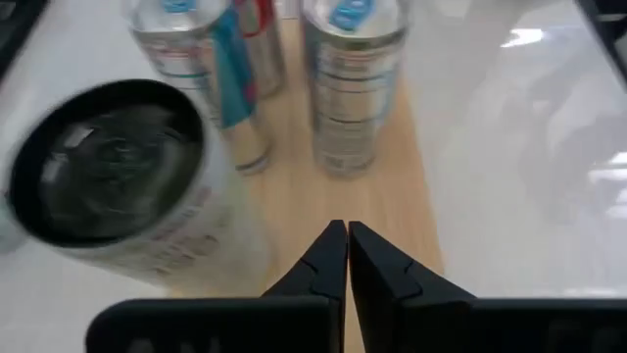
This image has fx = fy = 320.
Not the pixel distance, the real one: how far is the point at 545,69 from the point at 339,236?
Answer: About 411 mm apart.
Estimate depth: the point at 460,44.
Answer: About 390 mm.
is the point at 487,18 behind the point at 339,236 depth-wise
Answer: Yes
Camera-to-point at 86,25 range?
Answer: Looks like 413 mm.
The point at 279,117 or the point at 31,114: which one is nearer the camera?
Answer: Closer: the point at 279,117
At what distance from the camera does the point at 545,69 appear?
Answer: Maybe 370 mm.
